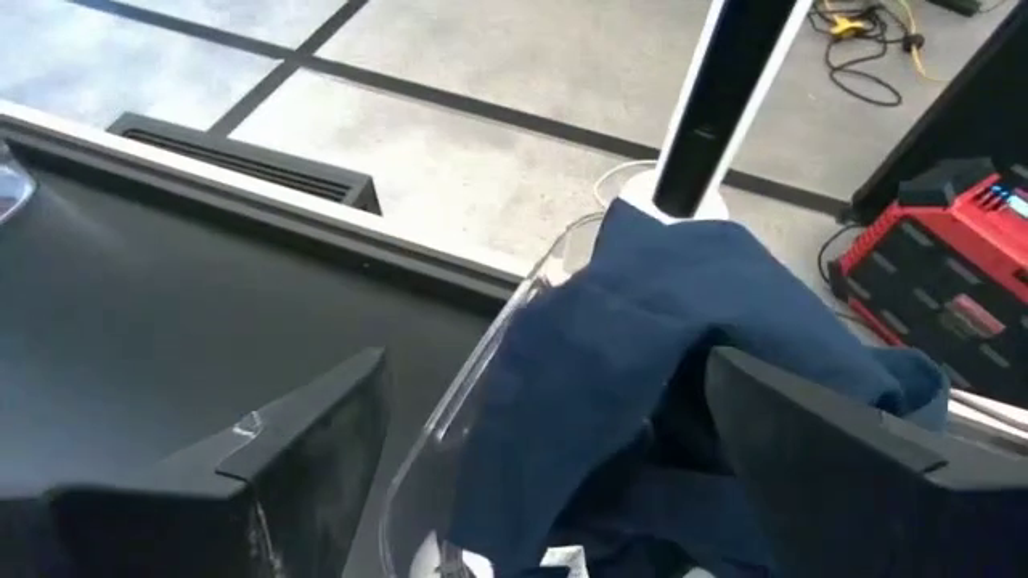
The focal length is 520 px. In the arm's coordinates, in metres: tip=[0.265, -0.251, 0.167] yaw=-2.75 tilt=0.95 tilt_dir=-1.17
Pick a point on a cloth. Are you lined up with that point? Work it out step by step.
Cloth: at (587, 439)
Where the gripper would land if lowered straight down: (549, 449)
Offset right in the picture ≈ 0.010 m
Offset up in the picture ≈ 0.001 m
Picture right, in the arm's axes = (cos(yaw), sin(yaw)) = (cos(-2.75), sin(-2.75)) = (-0.924, -0.382)
Picture up, in the arm's axes = (-sin(yaw), cos(yaw)) = (0.382, -0.924)
Move = offset right · picture right + offset up · picture up = 0.010 · (-0.924, -0.382) + 0.001 · (0.382, -0.924) = (-0.009, -0.005) m
New position = tip + move = (0.265, -0.251) + (-0.009, -0.005) = (0.256, -0.256) m
Length of the move = √((-0.009)² + (-0.005)²) = 0.010 m
Lined up (within 0.02 m)? 0.010 < 0.02, so yes
